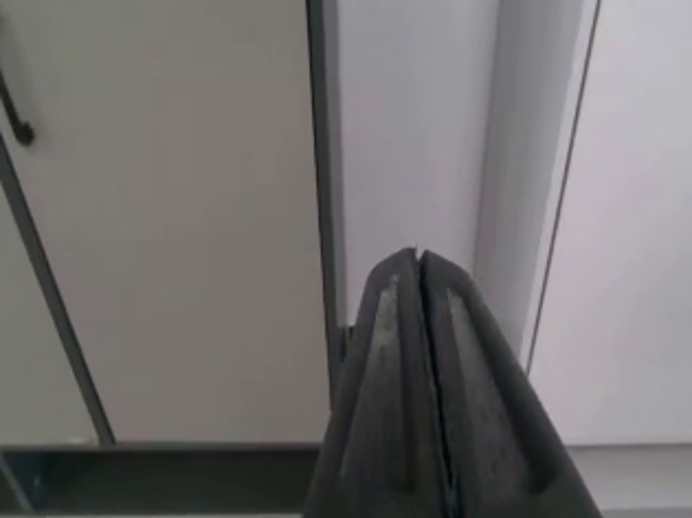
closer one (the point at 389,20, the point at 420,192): point at 389,20
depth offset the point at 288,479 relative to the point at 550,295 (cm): 23.6
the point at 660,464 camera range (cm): 99.0
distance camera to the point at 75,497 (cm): 96.2
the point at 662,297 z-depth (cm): 73.7
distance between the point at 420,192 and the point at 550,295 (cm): 33.8
